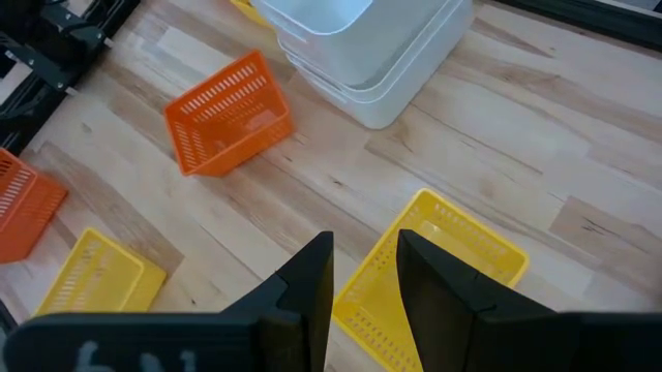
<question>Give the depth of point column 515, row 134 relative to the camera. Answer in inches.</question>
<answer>14.6in</answer>
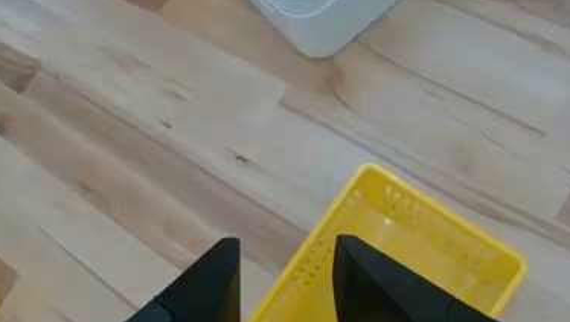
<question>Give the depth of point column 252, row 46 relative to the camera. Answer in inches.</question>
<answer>17.1in</answer>
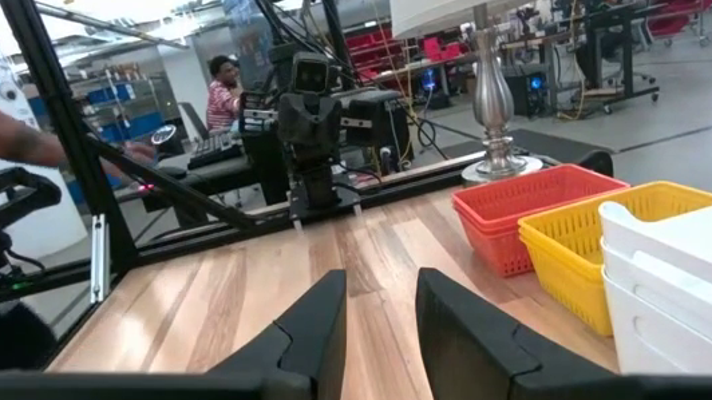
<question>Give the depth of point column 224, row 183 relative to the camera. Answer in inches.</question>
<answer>49.0in</answer>
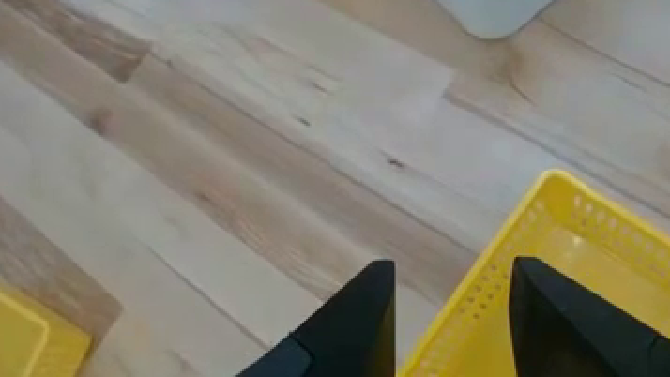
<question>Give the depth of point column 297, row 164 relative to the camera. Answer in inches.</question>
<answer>17.2in</answer>
